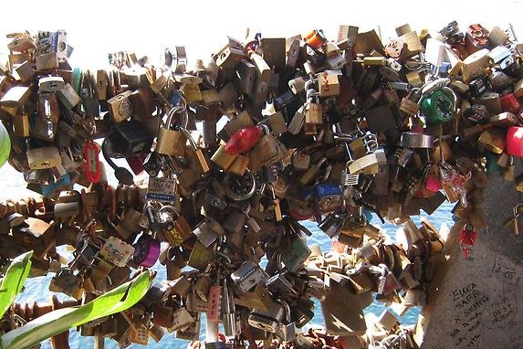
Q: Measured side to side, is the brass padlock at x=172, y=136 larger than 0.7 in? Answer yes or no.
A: yes
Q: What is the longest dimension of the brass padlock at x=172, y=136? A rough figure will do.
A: 3 in
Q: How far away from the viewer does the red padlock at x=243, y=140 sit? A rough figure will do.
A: 46 in
